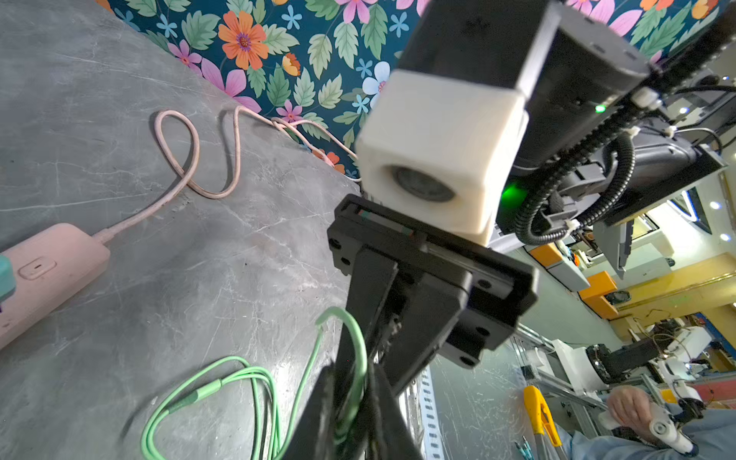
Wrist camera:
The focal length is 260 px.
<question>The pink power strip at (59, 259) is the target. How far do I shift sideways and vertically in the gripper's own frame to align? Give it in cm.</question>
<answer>Left by 23.0 cm, then down by 2.0 cm.</answer>
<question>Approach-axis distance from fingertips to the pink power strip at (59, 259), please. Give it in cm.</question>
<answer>~10.7 cm.</answer>
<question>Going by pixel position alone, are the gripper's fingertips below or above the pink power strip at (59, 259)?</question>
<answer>Below.</answer>
